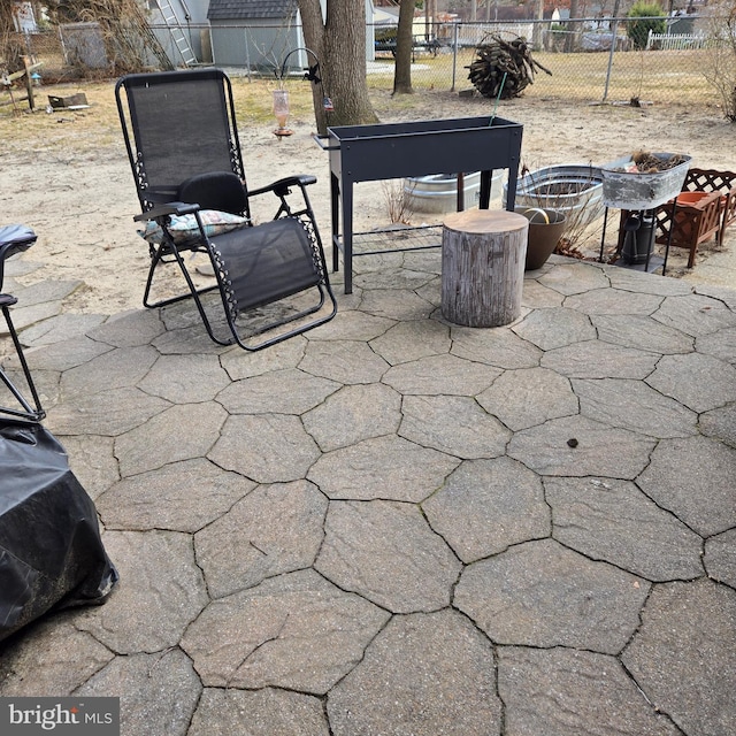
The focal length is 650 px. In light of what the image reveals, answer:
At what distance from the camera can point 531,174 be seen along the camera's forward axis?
525 cm

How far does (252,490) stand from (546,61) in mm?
20631

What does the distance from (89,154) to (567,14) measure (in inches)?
1760

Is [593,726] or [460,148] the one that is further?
[460,148]

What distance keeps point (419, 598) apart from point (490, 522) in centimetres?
40

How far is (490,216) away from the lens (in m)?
3.49

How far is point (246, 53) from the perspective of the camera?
1814 cm

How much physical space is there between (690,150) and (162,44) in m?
15.6

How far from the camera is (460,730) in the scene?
60.5 inches

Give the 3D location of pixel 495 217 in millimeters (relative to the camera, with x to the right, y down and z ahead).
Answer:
(673, -795, 3459)

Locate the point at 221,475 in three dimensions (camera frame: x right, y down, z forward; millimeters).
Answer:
(-548, 402, 2441)

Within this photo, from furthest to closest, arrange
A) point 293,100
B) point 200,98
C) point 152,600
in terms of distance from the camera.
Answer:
1. point 293,100
2. point 200,98
3. point 152,600

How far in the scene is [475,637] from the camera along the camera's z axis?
176 cm

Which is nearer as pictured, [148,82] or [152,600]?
[152,600]

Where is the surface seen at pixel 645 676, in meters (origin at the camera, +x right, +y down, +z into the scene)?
(0.70, 0.77, 1.64)

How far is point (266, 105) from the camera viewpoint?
13203mm

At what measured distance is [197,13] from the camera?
20641 millimetres

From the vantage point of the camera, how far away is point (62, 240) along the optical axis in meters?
5.44

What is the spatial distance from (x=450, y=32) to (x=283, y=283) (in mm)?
30501

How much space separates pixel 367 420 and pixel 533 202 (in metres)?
2.90

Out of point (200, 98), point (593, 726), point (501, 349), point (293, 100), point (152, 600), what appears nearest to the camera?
point (593, 726)

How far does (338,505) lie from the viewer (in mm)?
2260

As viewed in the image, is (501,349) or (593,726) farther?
(501,349)
